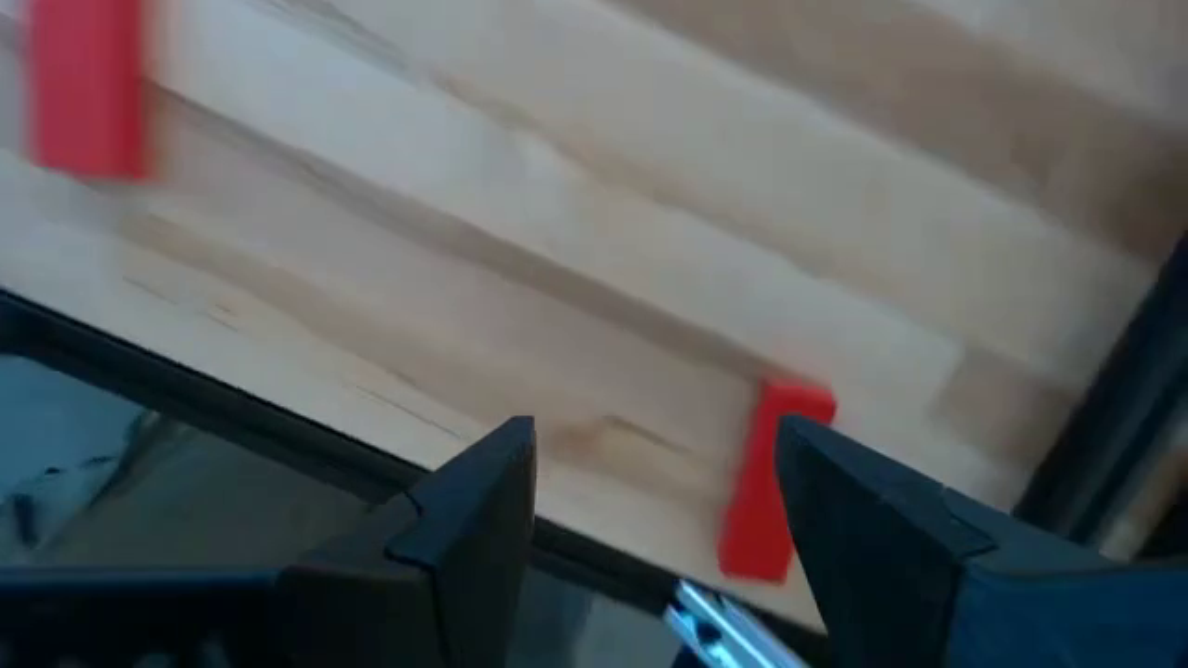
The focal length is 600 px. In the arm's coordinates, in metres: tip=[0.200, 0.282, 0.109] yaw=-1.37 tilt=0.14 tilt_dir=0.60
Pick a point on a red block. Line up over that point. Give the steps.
Red block: pixel (84, 82)
Where the gripper would land: (652, 312)
Offset right in the picture ≈ -0.193 m
Offset up in the picture ≈ 0.079 m
Picture right, in the arm's axes = (cos(yaw), sin(yaw)) = (cos(-1.37), sin(-1.37)) = (0.199, -0.980)
Picture up, in the arm's axes = (-sin(yaw), cos(yaw)) = (0.980, 0.199)
Move = offset right × picture right + offset up × picture up = -0.193 × (0.199, -0.980) + 0.079 × (0.980, 0.199) = (0.039, 0.205) m
Goal = tip + move = (0.200, 0.282) + (0.039, 0.205) = (0.239, 0.487) m
Distance to move = √(0.039² + 0.205²) = 0.209 m
Lined up to begin with (within 0.02 m)? 0.209 ≥ 0.02, so no
